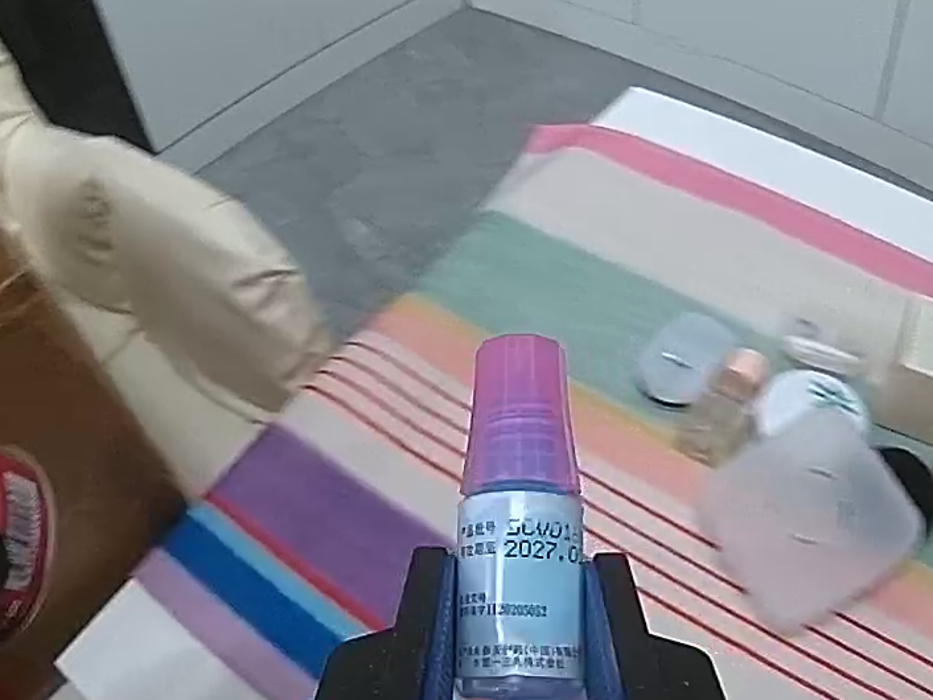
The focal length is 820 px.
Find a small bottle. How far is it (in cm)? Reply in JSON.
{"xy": [521, 514], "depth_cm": 11.6}
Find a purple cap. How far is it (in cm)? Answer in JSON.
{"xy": [521, 377], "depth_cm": 13.2}
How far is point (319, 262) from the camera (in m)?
1.156
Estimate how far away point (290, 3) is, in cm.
127.8
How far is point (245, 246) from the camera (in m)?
0.419
